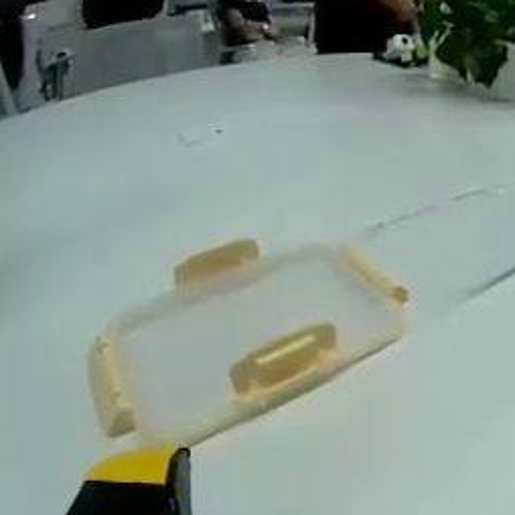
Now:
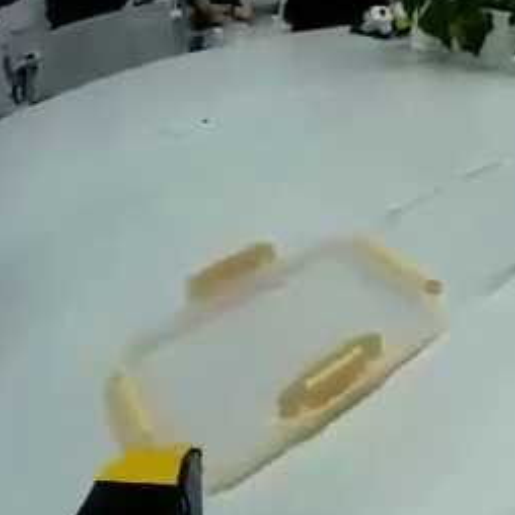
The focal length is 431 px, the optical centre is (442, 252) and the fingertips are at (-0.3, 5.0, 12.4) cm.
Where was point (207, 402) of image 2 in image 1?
[177, 375]
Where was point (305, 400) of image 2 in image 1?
[255, 377]
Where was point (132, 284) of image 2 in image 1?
[127, 269]
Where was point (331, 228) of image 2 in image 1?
[318, 234]
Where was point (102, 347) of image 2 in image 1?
[90, 320]
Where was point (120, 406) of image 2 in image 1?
[100, 371]
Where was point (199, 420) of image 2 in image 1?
[168, 390]
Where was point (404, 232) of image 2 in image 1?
[384, 244]
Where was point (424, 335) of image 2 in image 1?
[385, 336]
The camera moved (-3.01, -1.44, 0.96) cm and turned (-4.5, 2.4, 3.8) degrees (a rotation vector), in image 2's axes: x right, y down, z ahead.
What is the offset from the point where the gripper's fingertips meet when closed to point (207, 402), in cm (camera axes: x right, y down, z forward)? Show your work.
In image 1: (177, 375)
Lens distortion: too large to triangulate
Depth ≈ 18.3 cm
Right of the camera ≈ -11.8 cm
Down from the camera ≈ 7.5 cm
Offset = (right, down, depth) − fingertips = (-11.8, 7.5, 18.3) − (-0.3, 5.0, 12.4) = (-11.5, 2.5, 5.9) cm
Between the fingers? no
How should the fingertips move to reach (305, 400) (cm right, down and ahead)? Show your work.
In image 1: (255, 377)
Lens distortion: too large to triangulate
Depth ≈ 17.6 cm
Right of the camera ≈ -6.1 cm
Down from the camera ≈ 6.5 cm
Offset = (right, down, depth) − fingertips = (-6.1, 6.5, 17.6) − (-0.3, 5.0, 12.4) = (-5.8, 1.5, 5.2) cm
Between the fingers? no
